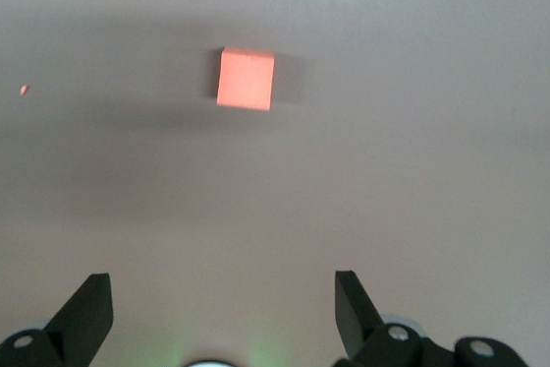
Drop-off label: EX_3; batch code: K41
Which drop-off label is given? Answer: EX_3
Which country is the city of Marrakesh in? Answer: Marrakesh is in Morocco.
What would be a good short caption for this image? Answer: Gripper facing a lone orange block
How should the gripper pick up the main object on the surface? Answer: Grip it gently by opposite sides.
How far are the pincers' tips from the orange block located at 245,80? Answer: About 306 millimetres
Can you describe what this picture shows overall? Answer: An orange-pink block sits on a plain greyish surface, with a tiny piece of a similar colour off to the left. Two black gripper fingers reach in from the bottom corners, and there is a faint green glow between them.
